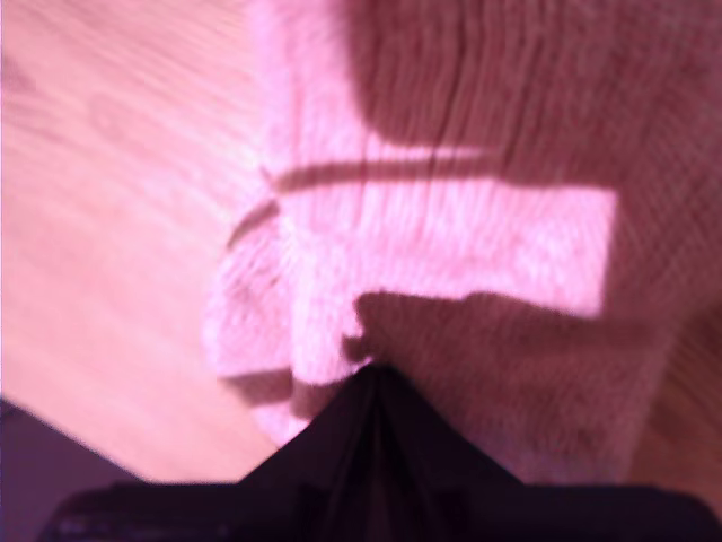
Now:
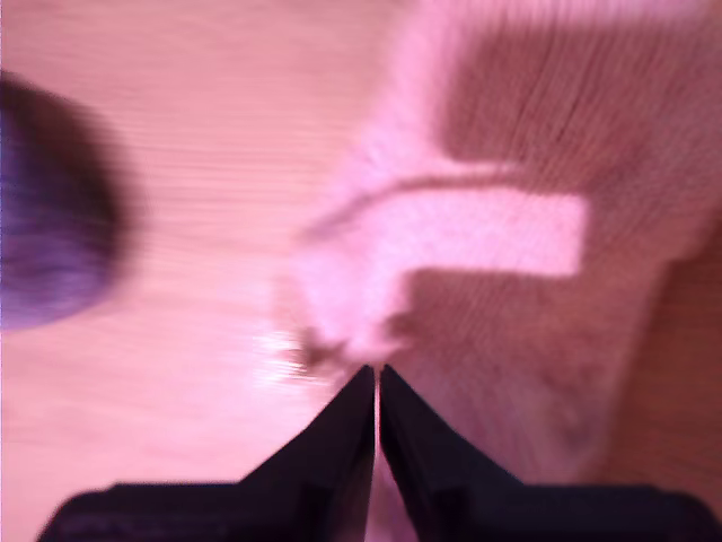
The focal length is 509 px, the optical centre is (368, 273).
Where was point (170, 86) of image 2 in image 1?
out of view
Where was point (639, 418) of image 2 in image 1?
out of view
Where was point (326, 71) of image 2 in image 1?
out of view
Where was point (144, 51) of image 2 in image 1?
out of view
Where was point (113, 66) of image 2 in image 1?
out of view
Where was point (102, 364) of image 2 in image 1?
[194, 55]
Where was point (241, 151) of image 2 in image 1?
out of view
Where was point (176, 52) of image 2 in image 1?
out of view
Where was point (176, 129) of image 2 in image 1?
out of view
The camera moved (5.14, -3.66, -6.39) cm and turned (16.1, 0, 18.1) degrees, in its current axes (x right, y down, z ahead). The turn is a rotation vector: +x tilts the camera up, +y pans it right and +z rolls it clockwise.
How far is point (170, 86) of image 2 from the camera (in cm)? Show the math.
In image 1: out of view, so can't triangulate
Depth by eye: about 18.7 cm
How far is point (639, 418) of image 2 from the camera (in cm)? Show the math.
In image 1: out of view, so can't triangulate
Depth by eye: about 17.4 cm
